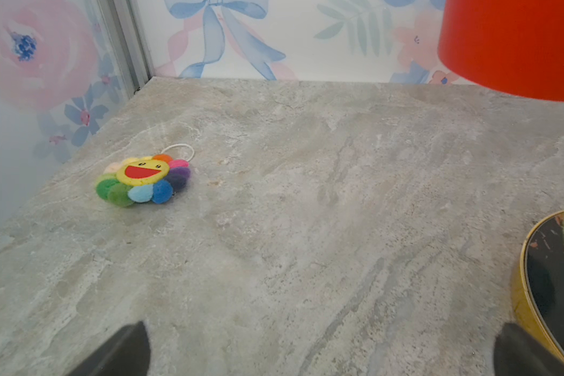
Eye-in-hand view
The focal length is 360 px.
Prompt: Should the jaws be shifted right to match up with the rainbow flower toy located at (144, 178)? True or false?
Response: False.

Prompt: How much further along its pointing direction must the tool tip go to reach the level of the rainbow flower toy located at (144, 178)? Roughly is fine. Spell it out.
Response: One hundred eighty-nine millimetres.

